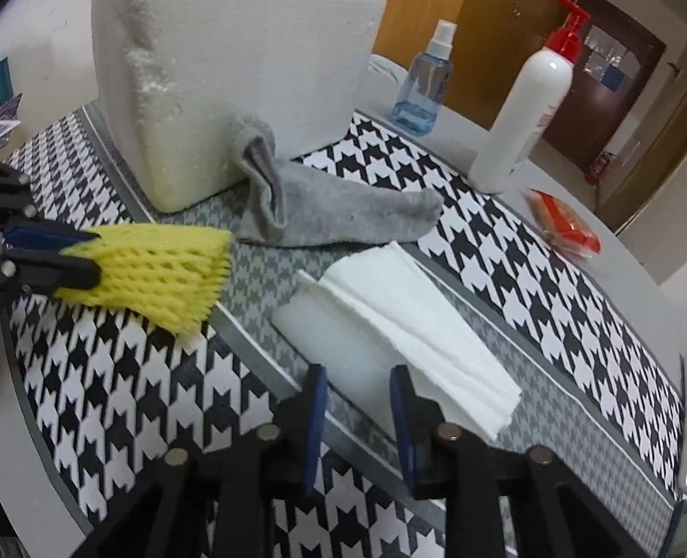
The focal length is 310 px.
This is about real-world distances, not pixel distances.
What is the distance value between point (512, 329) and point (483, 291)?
0.031 meters

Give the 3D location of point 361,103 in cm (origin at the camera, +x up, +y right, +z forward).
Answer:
(20.2, 1.9, 31.4)

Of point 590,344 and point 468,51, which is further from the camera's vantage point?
point 468,51

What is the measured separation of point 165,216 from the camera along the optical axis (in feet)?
0.564

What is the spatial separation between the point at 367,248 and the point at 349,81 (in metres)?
0.131

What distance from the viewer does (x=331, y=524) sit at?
9.7 cm

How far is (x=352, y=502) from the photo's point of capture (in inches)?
4.10

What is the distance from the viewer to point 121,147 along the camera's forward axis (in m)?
0.174

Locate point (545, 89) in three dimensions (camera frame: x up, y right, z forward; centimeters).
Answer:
(14.4, 14.6, 16.0)

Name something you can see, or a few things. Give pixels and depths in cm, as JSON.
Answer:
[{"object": "big white foam block", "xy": [236, 62], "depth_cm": 12.5}, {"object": "blue spray bottle", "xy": [423, 87], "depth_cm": 25.4}, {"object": "red snack packet", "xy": [564, 223], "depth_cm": 22.3}, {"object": "white pump bottle", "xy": [524, 107], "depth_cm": 17.9}, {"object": "grey sock", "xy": [327, 208], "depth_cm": 17.4}]

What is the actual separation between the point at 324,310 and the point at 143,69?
0.144 metres

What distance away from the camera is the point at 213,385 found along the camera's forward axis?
0.403 ft

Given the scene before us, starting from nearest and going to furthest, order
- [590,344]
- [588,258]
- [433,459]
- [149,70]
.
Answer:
1. [433,459]
2. [149,70]
3. [590,344]
4. [588,258]

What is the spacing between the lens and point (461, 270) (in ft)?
0.621

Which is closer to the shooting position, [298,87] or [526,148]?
[298,87]

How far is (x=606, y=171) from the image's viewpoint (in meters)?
2.220

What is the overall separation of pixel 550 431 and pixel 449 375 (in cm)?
8.2

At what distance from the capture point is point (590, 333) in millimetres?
182
